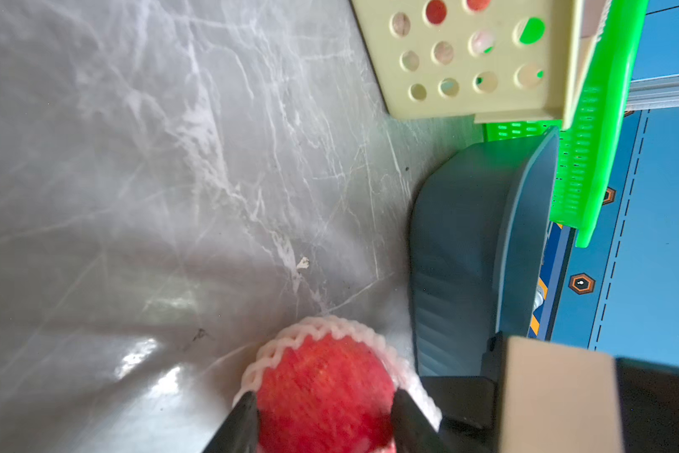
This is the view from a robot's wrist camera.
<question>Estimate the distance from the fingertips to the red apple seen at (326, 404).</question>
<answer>0.5 cm</answer>
